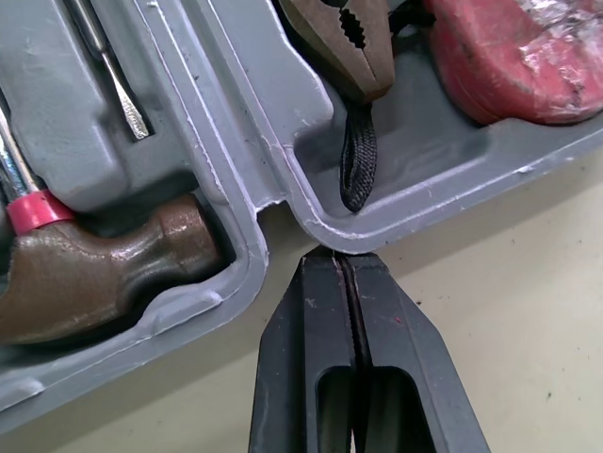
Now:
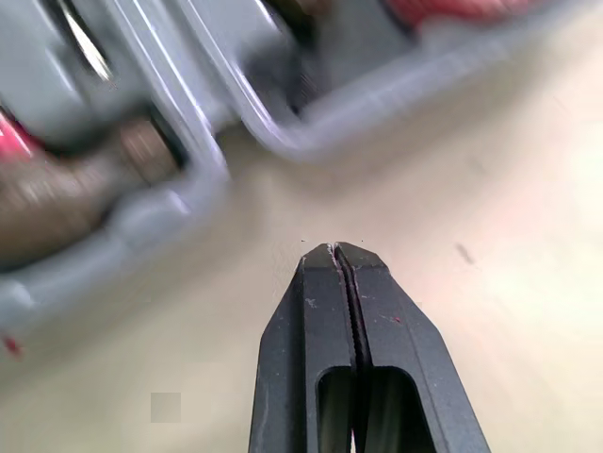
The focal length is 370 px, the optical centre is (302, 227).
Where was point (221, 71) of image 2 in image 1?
[274, 153]
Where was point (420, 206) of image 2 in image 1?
[471, 298]
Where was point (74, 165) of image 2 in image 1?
[106, 244]
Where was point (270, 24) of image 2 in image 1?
[328, 103]
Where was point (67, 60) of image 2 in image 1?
[108, 127]
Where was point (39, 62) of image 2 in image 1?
[78, 132]
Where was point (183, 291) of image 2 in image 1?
[211, 381]
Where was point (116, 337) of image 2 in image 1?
[133, 429]
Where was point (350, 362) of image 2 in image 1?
on the gripper
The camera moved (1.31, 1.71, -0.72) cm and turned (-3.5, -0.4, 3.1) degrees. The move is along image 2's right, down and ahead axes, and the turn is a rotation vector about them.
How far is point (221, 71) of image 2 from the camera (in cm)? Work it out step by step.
In image 1: (274, 153)
Lens distortion: small
Without the rotation = (274, 153) rotated by (3.5, 0.4, -3.1) degrees = (272, 131)
Parallax in y = 131 − 71 = 60 px
Pixels from centre = 131 − 227 = -96 px
Depth = (focal length × move down − pixels from centre × move ahead) / parallax = (370 × 1.71 − (-96) × (-0.72)) / 60 = (632.7 − 69.12) / 60 = 563.58 / 60 = 9.4 cm
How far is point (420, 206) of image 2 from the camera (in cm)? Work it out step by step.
In image 1: (471, 298)
Lens distortion: small
Without the rotation = (471, 298) rotated by (3.5, 0.4, -3.1) degrees = (476, 266)
Parallax in y = 266 − 206 = 60 px
Pixels from centre = 266 − 227 = 39 px
Depth = (focal length × move down − pixels from centre × move ahead) / parallax = (370 × 1.71 − 39 × (-0.72)) / 60 = (632.7 − (-28.08)) / 60 = 660.78 / 60 = 11.0 cm
